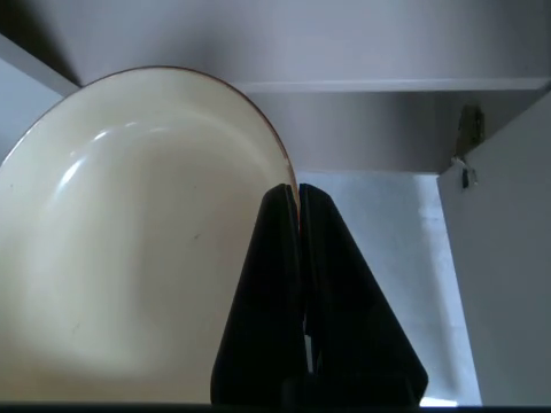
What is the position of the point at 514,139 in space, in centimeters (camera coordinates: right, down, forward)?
(18.2, -5.1, 28.7)

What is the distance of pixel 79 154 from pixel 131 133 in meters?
0.026

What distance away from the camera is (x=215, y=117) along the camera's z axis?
0.159 metres

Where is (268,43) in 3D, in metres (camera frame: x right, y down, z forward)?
(-0.007, -0.143, 0.327)

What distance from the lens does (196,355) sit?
6.00 inches

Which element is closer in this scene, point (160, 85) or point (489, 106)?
point (160, 85)

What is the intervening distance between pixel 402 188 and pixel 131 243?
1.875ft

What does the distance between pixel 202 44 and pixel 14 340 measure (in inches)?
10.93

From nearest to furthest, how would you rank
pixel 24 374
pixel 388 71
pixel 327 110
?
pixel 24 374, pixel 388 71, pixel 327 110

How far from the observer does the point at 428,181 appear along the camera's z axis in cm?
65.5

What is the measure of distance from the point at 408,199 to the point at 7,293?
61.0 cm

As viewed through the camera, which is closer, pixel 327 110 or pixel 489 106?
pixel 489 106

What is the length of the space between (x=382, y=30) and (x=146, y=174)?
0.802 ft

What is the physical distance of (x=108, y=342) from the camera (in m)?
0.158

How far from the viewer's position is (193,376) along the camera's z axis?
14.9cm

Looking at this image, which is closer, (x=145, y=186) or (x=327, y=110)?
(x=145, y=186)

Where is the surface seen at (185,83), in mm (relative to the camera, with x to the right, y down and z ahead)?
(-37, -51, 152)

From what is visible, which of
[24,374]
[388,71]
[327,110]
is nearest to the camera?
[24,374]

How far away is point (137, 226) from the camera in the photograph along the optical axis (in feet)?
0.555

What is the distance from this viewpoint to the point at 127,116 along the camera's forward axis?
168 millimetres

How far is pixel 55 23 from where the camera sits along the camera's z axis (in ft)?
1.164

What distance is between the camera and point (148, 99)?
0.162 metres

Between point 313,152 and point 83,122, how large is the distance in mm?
423
